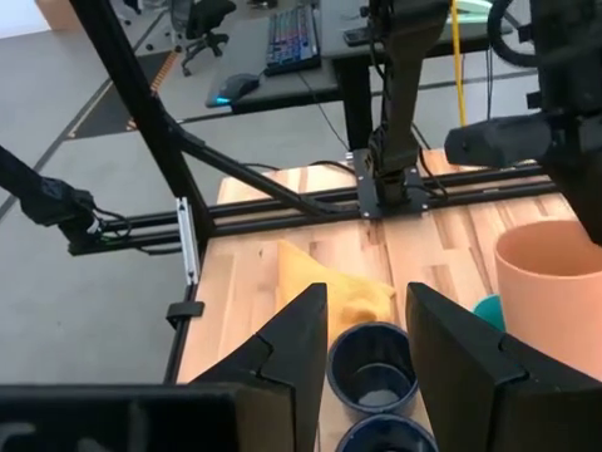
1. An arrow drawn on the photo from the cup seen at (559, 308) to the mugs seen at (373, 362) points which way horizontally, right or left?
left
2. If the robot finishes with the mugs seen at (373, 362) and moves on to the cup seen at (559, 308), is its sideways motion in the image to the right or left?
right
